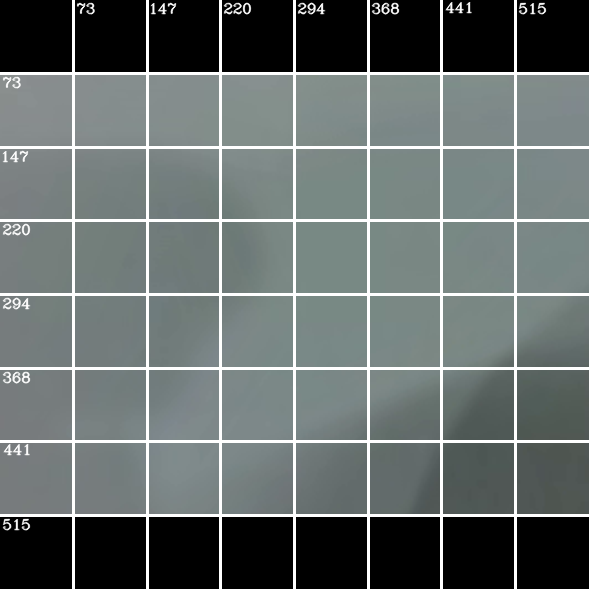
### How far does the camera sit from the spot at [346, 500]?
about 26.5 cm

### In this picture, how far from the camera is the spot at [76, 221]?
about 27.0 cm

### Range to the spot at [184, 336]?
about 26.7 cm

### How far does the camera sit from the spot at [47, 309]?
about 26.3 cm

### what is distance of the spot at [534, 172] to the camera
about 29.8 cm

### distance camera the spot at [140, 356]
about 26.4 cm

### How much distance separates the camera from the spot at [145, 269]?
about 26.9 cm

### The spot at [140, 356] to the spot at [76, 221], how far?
about 3.1 cm

